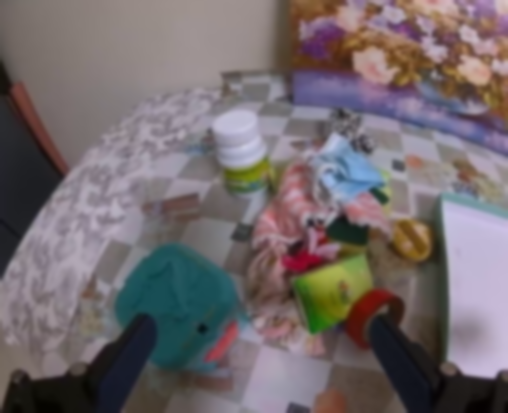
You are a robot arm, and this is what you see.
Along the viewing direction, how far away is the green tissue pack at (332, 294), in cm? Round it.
18
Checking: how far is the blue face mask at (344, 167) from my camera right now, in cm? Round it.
20
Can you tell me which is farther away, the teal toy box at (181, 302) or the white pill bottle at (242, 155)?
white pill bottle
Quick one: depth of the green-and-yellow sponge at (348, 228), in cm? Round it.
21
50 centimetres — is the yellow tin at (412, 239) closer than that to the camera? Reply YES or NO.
YES
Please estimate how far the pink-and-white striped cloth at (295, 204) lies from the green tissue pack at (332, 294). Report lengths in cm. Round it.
9
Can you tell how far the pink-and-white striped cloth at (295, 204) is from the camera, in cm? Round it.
23
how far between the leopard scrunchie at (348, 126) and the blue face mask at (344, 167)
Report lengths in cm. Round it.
18
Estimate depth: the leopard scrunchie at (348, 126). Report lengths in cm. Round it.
34
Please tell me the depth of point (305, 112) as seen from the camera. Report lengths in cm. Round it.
45
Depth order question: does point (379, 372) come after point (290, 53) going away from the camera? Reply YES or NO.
NO
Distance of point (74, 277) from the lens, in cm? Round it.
29
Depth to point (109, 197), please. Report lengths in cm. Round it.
38
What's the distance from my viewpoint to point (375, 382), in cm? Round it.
16
